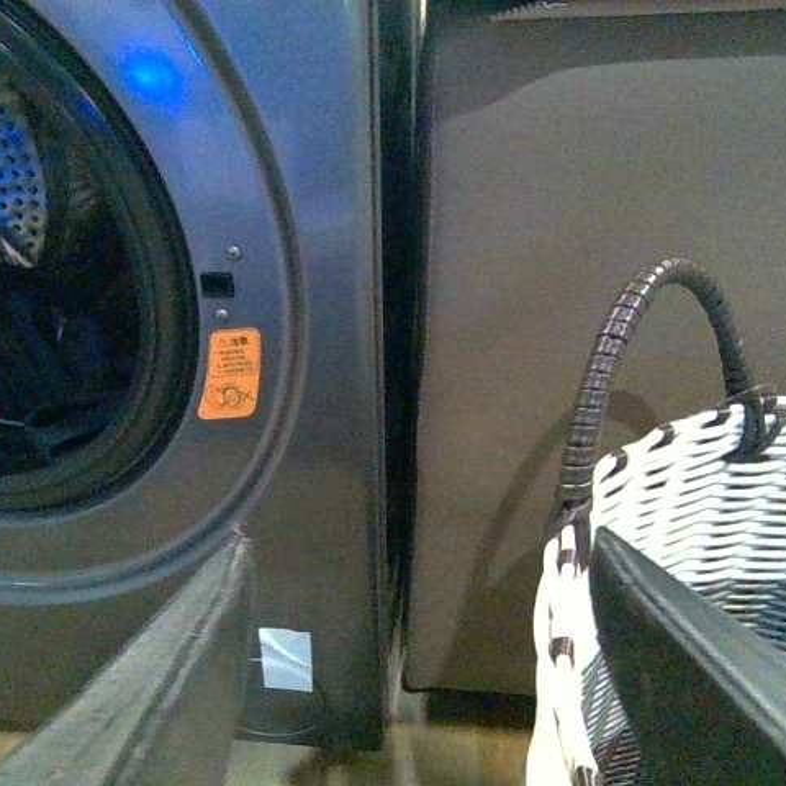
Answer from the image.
If the end effector wanted to touch the white woven basket @ 713,559, how should it shift along each of its own axes, in inches?
Answer: 7.6 in to the right, 7.4 in down and 7.6 in forward in the hand's frame.
